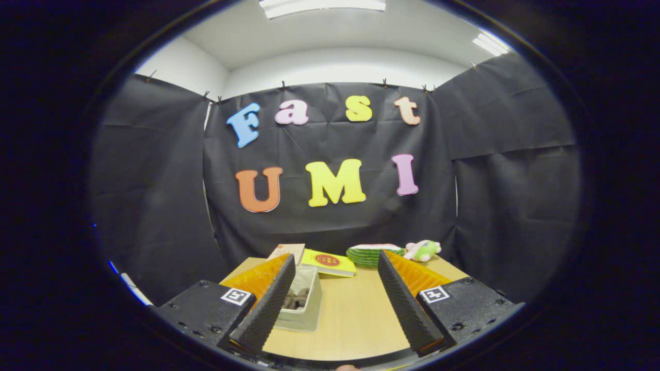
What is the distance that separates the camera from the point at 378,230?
0.98 metres

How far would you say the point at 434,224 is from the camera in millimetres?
948

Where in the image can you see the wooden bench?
[350, 314]

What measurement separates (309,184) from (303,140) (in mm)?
326

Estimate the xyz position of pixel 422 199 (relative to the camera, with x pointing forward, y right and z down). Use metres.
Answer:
(0.974, 0.571, 0.091)

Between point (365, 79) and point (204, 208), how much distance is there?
5.429 feet

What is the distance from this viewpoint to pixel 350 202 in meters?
0.98

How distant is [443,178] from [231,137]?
151.6 cm

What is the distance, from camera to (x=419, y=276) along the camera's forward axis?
0.286 feet

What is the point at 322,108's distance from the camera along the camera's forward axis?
101.3 centimetres

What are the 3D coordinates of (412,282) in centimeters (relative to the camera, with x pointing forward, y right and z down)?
(8.5, 5.2, 7.3)

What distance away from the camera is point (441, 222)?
940 mm

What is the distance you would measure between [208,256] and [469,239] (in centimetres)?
175.8

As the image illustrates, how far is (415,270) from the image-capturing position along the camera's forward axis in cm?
9.6

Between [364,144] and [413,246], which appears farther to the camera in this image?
[364,144]

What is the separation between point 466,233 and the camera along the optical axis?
801 mm

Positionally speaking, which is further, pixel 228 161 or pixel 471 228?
pixel 228 161

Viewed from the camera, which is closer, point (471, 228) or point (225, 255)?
point (471, 228)
